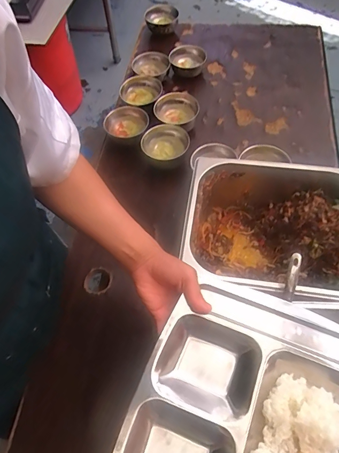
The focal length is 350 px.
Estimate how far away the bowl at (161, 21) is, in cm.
117.7
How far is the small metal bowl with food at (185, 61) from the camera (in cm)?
106.1
